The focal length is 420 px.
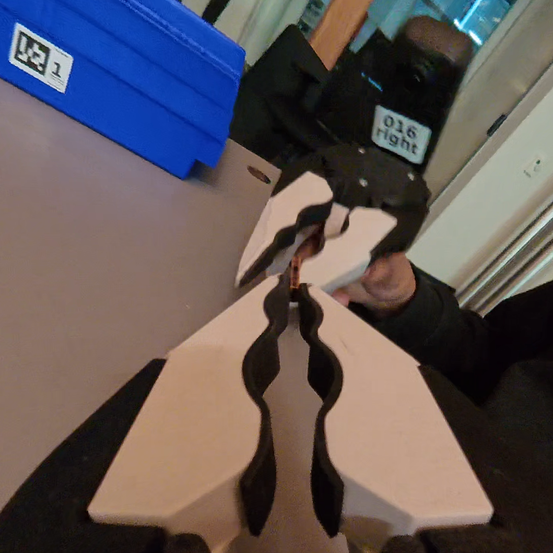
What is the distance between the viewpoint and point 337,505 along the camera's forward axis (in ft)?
0.224

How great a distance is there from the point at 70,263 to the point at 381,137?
8.43 inches

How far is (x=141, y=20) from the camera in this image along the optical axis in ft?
1.101

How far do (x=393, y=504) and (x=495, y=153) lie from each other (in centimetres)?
317.7

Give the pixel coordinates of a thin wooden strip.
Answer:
(294, 281)

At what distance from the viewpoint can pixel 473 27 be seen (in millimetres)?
4402

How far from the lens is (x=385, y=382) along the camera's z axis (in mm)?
86

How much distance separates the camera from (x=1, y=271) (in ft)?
0.702

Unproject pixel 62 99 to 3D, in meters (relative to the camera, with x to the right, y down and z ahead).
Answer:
(-0.172, -0.140, 0.373)

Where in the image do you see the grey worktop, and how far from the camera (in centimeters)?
[18, 255], 22.8 centimeters

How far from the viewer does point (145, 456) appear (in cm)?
7.2

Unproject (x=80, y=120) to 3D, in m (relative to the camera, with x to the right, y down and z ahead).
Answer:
(-0.163, -0.127, 0.383)

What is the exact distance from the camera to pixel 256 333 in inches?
4.07

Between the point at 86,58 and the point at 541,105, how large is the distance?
3.045 m

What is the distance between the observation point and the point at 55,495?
6.6 cm
